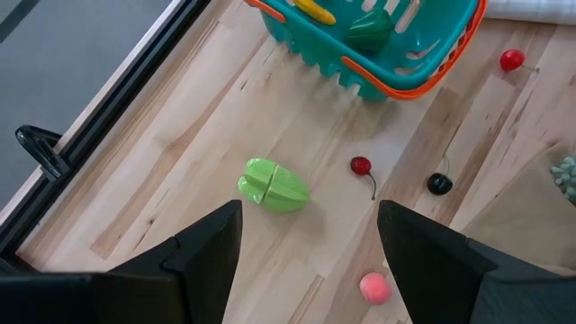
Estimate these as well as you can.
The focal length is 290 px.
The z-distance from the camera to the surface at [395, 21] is fifteen inches.
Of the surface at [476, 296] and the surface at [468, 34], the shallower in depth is the surface at [476, 296].
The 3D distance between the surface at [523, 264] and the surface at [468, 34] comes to twelve inches.
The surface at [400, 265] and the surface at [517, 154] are fourteen inches apart.
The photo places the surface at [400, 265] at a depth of four inches.
